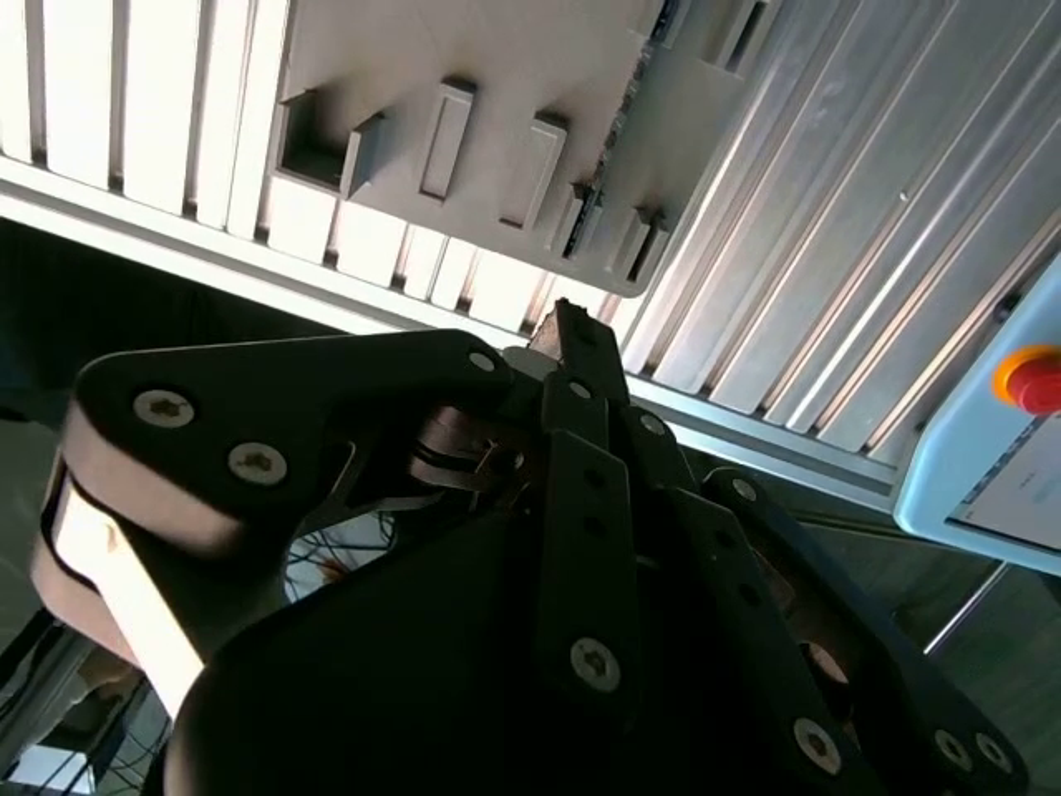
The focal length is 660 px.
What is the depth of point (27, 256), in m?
1.281
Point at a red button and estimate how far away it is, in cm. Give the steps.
Position in the image: (1031, 378)
Edge pixels: (1033, 359), (1033, 413)
Size in pixels = 413 - 359 = 54 px
Real size: about 2.9 cm
Distance = focal length * real size / size in pixels = 660 * 2.9 / 54 = 35.4 cm
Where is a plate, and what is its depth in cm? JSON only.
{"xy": [498, 68], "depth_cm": 31.0}
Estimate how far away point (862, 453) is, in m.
0.433
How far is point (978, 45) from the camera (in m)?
0.304
